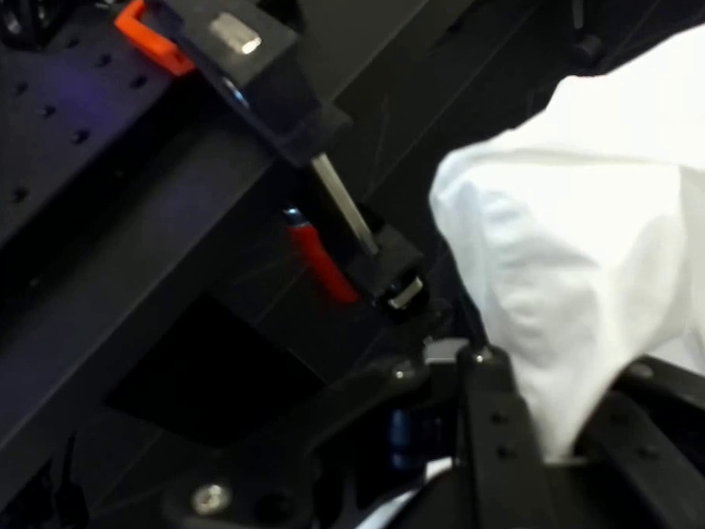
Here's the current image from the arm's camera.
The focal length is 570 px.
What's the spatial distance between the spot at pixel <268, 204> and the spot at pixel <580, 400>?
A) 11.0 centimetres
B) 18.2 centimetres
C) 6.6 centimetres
A)
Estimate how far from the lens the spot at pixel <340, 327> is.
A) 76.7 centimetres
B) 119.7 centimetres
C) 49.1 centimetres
B)
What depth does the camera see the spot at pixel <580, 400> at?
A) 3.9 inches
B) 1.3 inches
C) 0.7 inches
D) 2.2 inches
A)
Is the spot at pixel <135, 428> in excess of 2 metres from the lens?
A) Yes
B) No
B)
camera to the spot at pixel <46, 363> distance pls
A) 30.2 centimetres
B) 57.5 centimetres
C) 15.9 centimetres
C)
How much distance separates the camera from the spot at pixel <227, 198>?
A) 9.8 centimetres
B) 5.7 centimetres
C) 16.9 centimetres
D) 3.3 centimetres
C)
